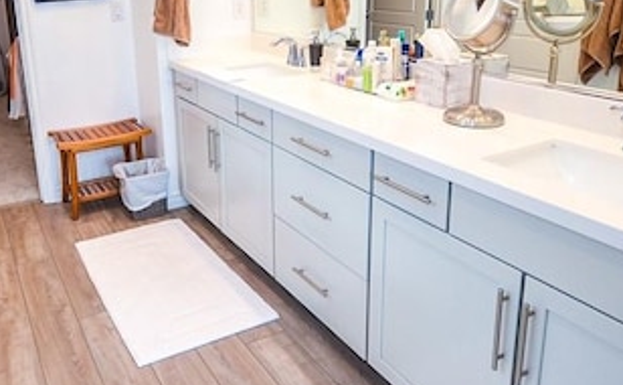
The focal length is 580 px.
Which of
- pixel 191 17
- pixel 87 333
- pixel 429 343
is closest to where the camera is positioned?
pixel 429 343

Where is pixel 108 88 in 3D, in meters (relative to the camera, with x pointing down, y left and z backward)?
(-0.63, 1.23, -3.34)

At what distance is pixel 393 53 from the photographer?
2.27 metres

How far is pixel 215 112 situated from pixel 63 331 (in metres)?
1.16

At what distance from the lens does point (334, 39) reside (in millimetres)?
2762

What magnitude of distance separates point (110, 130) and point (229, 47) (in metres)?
0.85

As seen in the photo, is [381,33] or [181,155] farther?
[181,155]

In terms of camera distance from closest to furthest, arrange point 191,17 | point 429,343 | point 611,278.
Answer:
point 611,278, point 429,343, point 191,17

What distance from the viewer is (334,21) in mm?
2783

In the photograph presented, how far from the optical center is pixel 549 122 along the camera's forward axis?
188 centimetres

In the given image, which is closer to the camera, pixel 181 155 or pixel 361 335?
pixel 361 335

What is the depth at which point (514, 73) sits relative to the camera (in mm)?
1996

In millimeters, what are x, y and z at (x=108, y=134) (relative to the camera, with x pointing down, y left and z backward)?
(-331, 1170, -3186)

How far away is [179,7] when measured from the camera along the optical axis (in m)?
2.86

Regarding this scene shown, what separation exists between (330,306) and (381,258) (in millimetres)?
399

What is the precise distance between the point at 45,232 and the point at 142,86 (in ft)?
3.31

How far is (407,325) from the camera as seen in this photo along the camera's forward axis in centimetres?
180

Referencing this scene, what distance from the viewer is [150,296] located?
2.48 m

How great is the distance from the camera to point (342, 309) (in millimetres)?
2081

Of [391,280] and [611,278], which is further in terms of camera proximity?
[391,280]

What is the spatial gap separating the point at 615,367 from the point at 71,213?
272 cm

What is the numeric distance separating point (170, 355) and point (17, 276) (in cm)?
99

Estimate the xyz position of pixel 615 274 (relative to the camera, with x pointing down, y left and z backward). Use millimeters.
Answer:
(149, -573, -1228)
